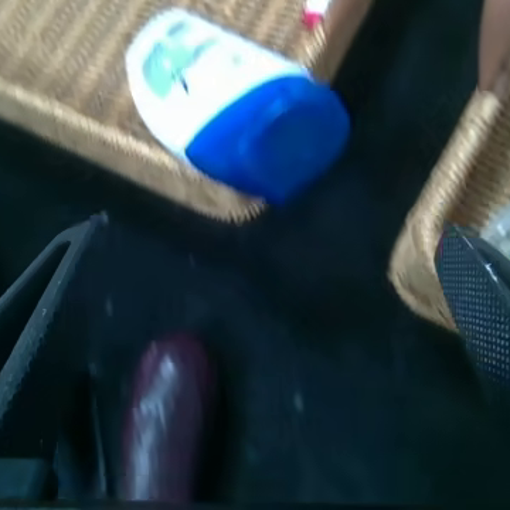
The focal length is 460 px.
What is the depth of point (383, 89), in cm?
27.5
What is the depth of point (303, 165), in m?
0.22
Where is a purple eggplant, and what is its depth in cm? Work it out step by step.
Position in the image: (174, 376)
Edges: (129, 411), (204, 427)
Size in pixels = √((204 − 129)² + (427 − 411)²) = 77 px
Actual size ≈ 3.8 cm
Distance from the camera = focal length × actual size / size in pixels = 460 × 3.8 / 77 = 22.7 cm
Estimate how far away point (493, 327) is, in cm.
9.9
